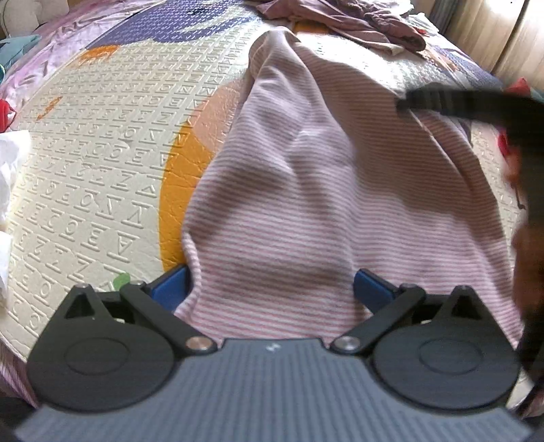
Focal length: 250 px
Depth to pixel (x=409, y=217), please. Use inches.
6.9 in
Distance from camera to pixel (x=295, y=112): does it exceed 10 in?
No
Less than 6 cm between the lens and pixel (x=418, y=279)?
No
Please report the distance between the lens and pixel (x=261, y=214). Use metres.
0.155 m
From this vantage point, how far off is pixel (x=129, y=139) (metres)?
0.195 m
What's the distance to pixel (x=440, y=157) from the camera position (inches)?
7.3 in
